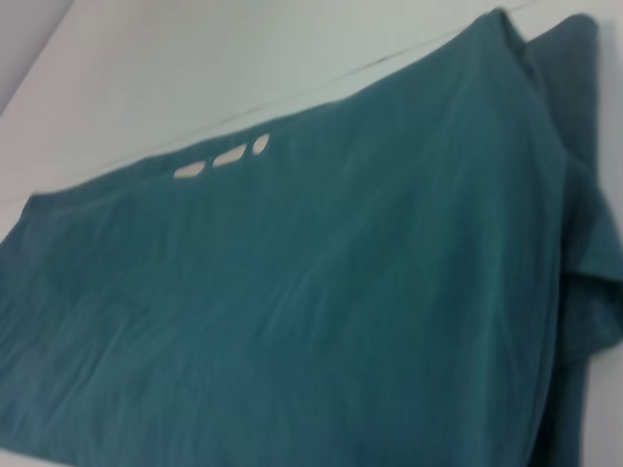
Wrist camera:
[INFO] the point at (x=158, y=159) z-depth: 0.505m.
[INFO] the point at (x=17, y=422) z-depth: 0.385m.
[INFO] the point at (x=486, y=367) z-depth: 0.225m.
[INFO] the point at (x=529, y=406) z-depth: 0.211m.
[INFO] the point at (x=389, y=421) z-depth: 0.236m.
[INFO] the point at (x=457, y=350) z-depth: 0.235m.
